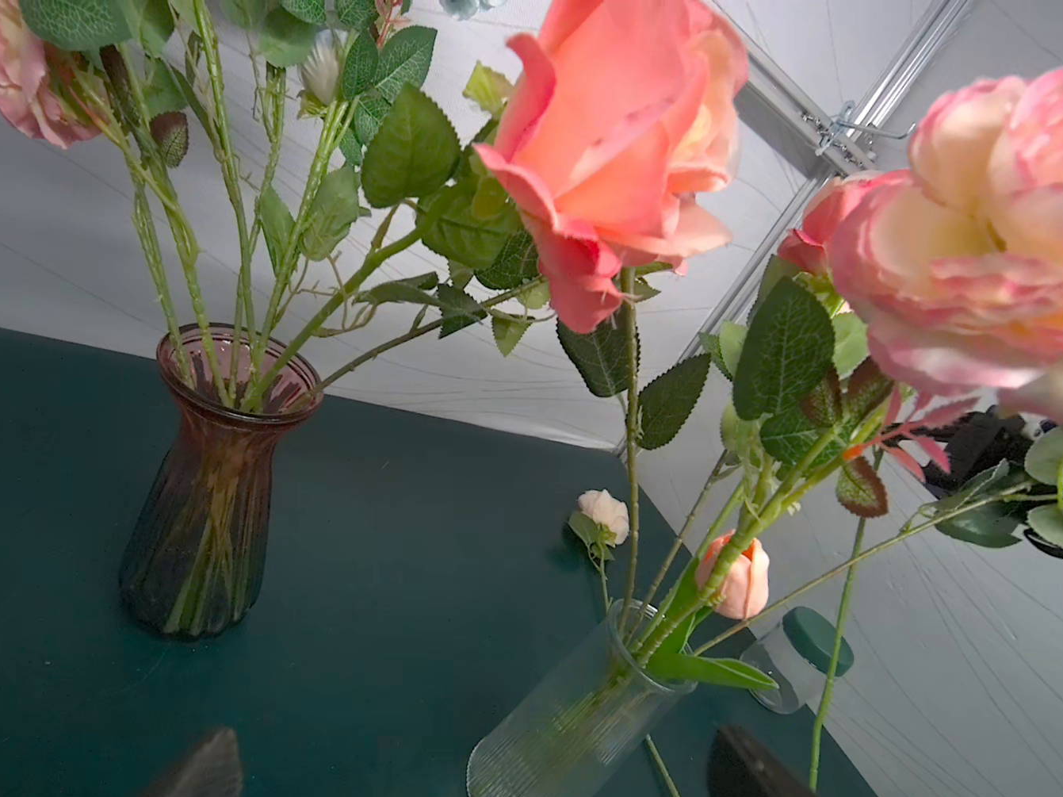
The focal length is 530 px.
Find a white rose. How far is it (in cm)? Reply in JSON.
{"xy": [608, 513], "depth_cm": 78.2}
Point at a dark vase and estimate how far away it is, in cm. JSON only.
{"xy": [196, 553], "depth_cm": 37.9}
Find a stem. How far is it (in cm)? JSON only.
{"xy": [661, 768], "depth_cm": 53.3}
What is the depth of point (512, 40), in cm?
11.4
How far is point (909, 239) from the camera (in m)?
0.129
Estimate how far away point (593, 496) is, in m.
0.797
